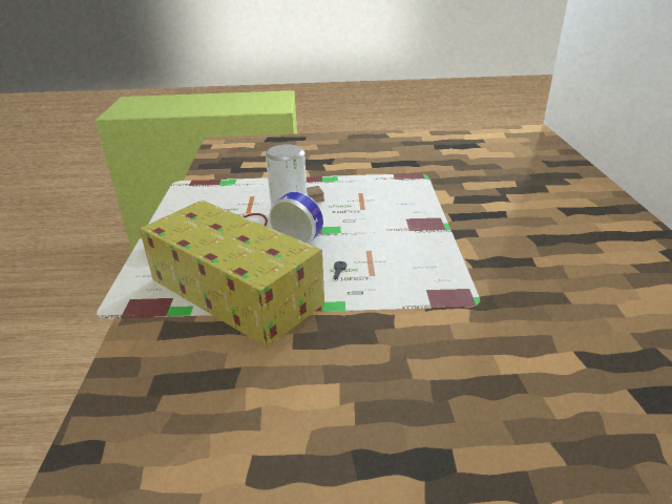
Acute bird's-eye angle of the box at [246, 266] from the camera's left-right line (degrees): 39
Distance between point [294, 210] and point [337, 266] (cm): 11.0
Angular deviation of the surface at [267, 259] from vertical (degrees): 90
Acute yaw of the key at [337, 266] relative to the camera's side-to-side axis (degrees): 76
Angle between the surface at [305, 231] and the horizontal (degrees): 90
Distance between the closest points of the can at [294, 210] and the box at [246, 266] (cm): 7.5
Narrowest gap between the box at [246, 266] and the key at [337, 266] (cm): 5.2
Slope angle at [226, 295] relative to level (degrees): 90
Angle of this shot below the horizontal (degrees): 32
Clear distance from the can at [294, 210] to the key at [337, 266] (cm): 5.6
